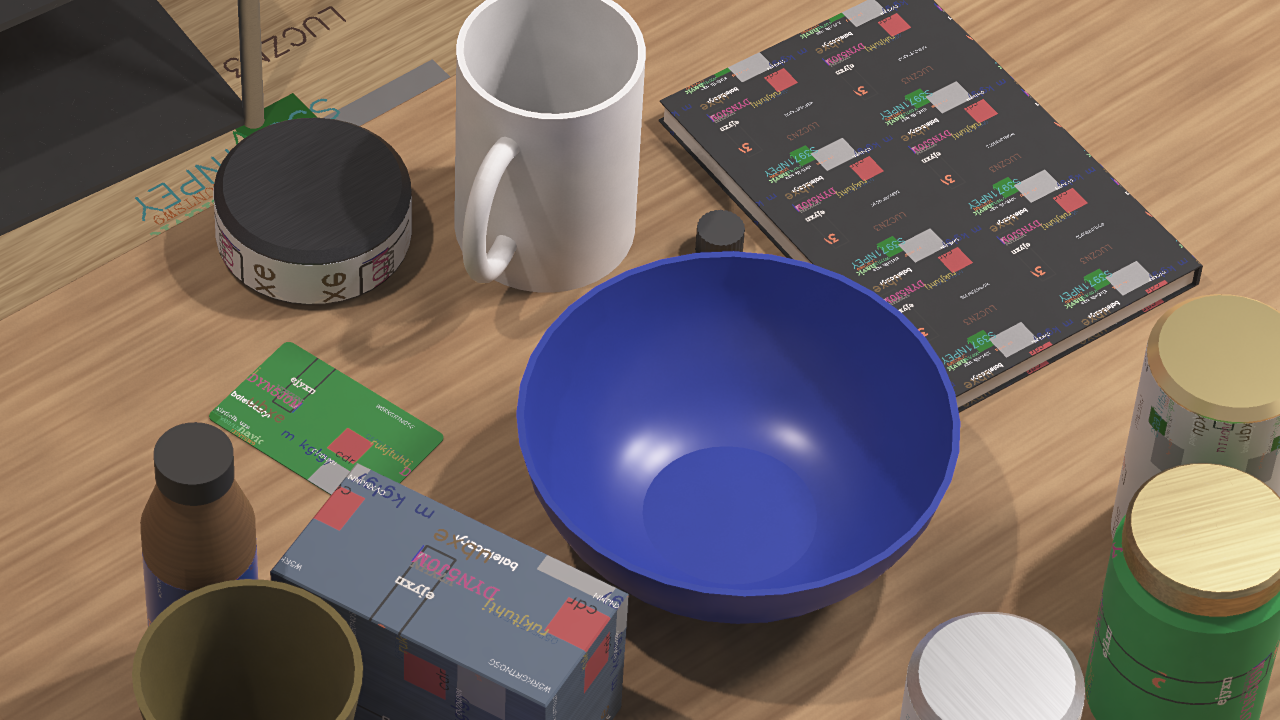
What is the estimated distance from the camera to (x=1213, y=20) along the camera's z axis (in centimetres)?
197.1

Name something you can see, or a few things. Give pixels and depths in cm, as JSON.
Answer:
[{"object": "mug", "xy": [540, 167], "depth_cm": 178.6}, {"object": "cap", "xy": [719, 232], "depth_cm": 185.4}]

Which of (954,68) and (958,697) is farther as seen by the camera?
(954,68)

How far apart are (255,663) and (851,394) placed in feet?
0.949

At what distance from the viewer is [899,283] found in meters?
1.841

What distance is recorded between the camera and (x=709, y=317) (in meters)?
1.791

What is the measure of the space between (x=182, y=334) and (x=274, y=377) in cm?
4.7

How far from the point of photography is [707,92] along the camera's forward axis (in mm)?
1910

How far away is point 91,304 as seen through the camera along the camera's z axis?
1.833 metres

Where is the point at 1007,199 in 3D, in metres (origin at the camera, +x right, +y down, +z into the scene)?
(0.161, -0.070, 1.875)

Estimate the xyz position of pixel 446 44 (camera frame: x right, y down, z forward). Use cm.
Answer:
(-13.9, -22.6, 306.5)

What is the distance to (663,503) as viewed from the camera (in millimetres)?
1771

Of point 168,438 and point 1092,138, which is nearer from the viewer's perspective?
point 168,438

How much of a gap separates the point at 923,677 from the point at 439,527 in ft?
0.692

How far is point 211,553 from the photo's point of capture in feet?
5.313

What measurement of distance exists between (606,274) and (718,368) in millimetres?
86

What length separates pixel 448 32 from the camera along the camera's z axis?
3073 millimetres
